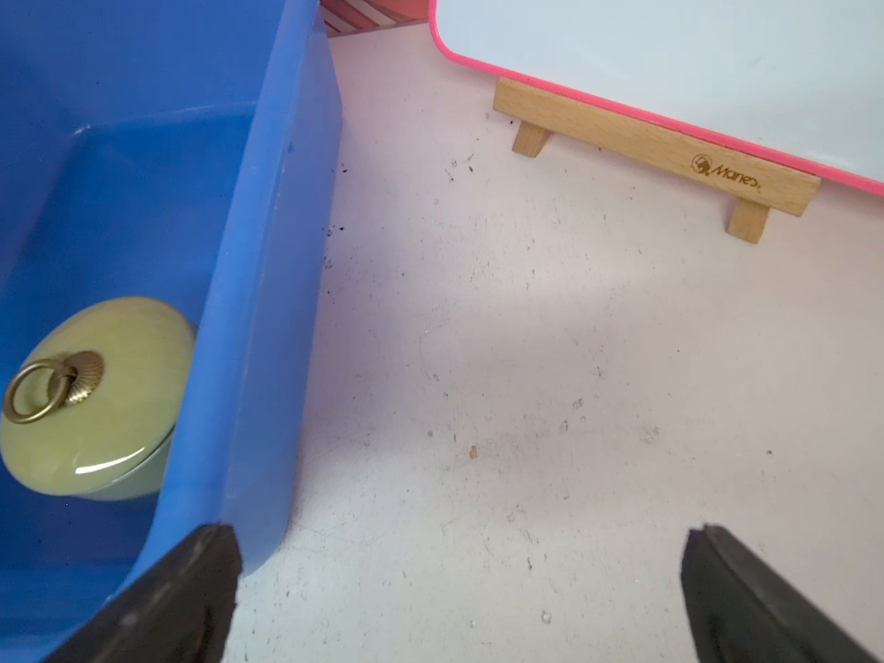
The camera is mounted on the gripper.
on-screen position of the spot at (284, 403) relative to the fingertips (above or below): above
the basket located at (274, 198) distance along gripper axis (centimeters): 12.7
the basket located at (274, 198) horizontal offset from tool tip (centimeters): left 8.3
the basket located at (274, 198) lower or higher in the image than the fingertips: higher
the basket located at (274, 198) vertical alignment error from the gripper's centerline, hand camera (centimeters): up 3.3
